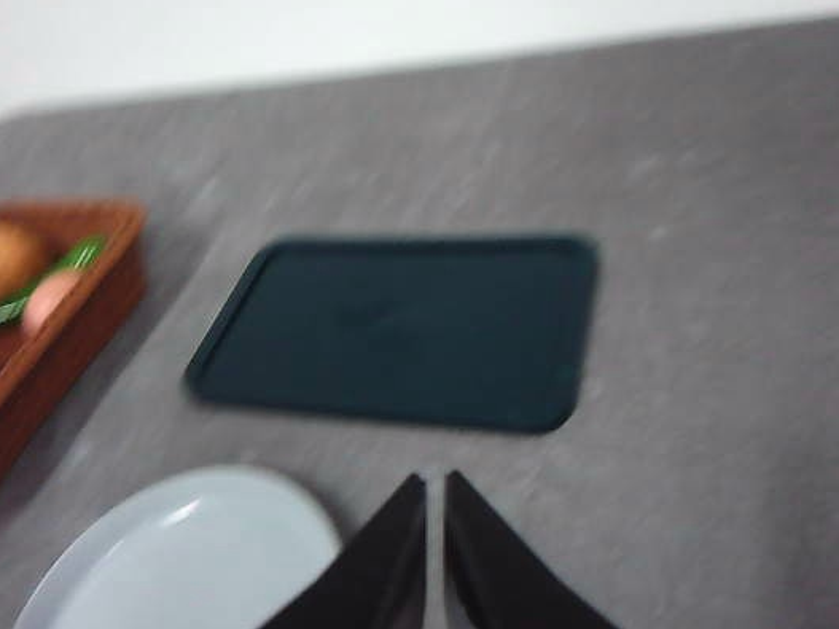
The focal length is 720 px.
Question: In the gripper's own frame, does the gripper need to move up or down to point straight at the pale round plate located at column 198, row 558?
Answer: Down.

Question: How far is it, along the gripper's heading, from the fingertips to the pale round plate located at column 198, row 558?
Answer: 8.6 inches.

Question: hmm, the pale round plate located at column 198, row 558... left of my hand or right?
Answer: Left.

